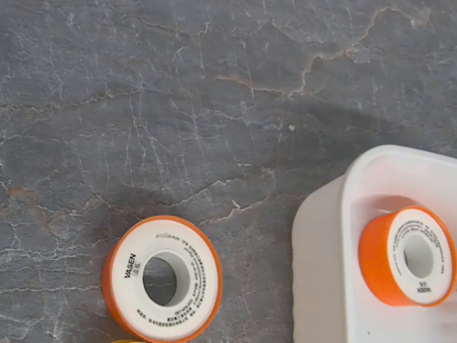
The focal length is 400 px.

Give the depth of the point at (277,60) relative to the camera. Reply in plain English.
About 354 mm.
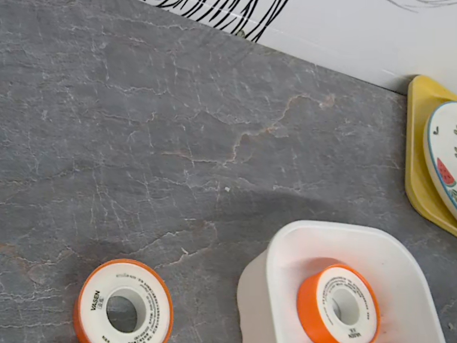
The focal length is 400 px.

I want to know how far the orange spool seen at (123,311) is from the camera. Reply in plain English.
I'd estimate 289 mm.
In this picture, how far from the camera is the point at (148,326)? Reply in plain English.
It's roughly 272 mm from the lens.
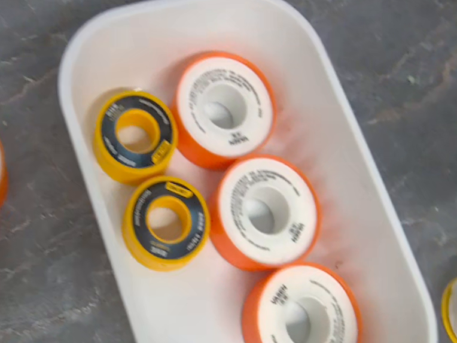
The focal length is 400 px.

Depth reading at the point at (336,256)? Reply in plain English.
It's 286 mm away.
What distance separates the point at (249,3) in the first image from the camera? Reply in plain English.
Close to 356 mm.
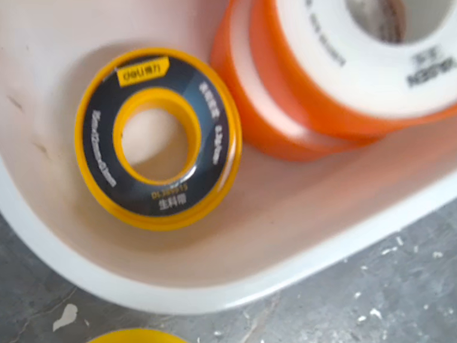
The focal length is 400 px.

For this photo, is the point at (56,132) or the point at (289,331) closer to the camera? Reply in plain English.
I'd say the point at (56,132).
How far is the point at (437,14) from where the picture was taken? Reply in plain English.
Depth: 131 mm.
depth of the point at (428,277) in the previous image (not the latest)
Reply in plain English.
The depth is 334 mm.
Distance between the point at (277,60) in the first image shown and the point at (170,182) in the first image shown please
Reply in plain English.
Straight line: 141 mm.
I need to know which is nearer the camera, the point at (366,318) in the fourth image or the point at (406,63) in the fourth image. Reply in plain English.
That would be the point at (406,63) in the fourth image.
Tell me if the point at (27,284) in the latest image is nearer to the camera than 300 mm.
Yes.
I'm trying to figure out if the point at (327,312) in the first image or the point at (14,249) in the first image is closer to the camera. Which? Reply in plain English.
The point at (14,249) in the first image, by the look of it.
